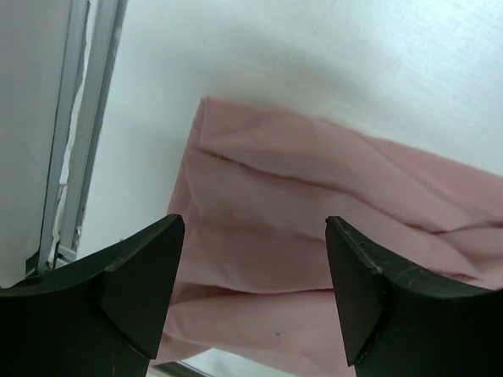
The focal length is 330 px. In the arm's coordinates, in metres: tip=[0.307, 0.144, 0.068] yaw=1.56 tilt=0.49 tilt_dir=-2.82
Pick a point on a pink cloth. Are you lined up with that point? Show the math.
Pink cloth: pixel (264, 175)
Going straight down, the gripper lands at: (271, 179)
Error right in the picture ≈ -0.004 m
Error up in the picture ≈ 0.002 m
Picture right, in the arm's axes = (cos(yaw), sin(yaw)) = (cos(1.56), sin(1.56)) = (0.011, 1.000)
Picture up, in the arm's axes = (-sin(yaw), cos(yaw)) = (-1.000, 0.011)
Move = error right * picture right + error up * picture up = -0.004 * (0.011, 1.000) + 0.002 * (-1.000, 0.011) = (-0.002, -0.004) m
Target = tip + move = (0.307, 0.144) + (-0.002, -0.004) = (0.305, 0.140) m
Length of the move = sqrt((-0.002)^2 + (-0.004)^2) = 0.004 m
Lined up (within 0.02 m)? 0.004 < 0.02, so yes
